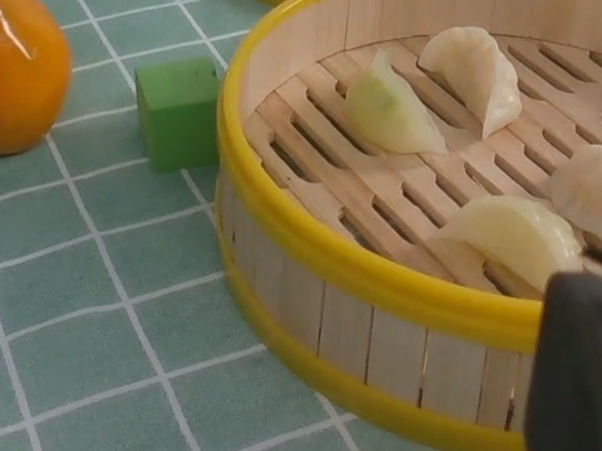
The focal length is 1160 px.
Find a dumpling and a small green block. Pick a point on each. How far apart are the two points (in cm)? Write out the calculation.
Dumpling: pixel (460, 53), depth ≈ 48.2 cm
Small green block: pixel (178, 85), depth ≈ 49.4 cm
Offset across the image ≈ 11.7 cm
Depth offset = 49.4 - 48.2 = 1.2 cm
Distance = √(offset across the image² + depth offset²) = √(11.7² + 1.2²) = 11.8 cm
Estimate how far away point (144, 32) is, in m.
0.59
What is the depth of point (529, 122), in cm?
47.1
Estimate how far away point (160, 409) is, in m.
0.39
